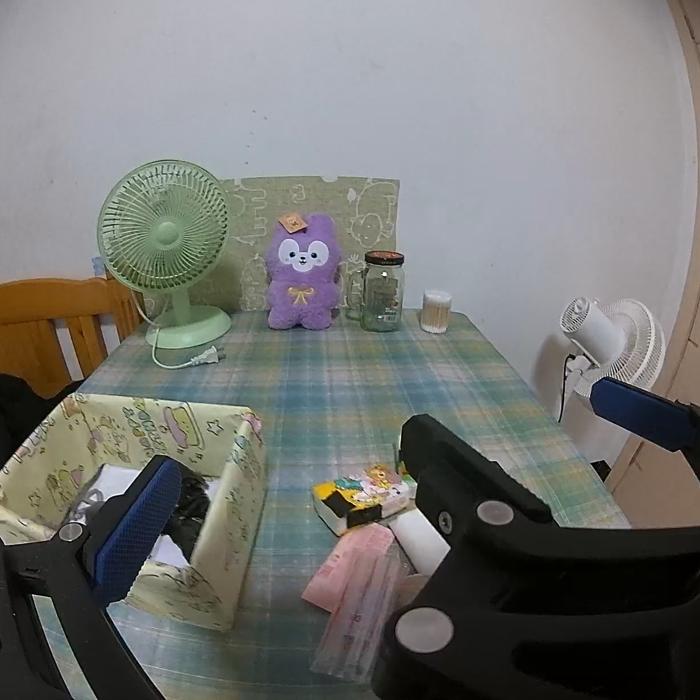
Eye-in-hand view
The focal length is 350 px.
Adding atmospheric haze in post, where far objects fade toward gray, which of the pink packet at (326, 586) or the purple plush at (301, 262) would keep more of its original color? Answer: the pink packet
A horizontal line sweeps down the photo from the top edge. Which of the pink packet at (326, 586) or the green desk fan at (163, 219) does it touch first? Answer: the green desk fan
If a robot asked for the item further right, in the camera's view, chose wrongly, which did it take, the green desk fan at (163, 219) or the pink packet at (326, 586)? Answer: the green desk fan
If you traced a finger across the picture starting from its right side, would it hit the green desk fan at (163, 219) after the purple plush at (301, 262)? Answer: yes
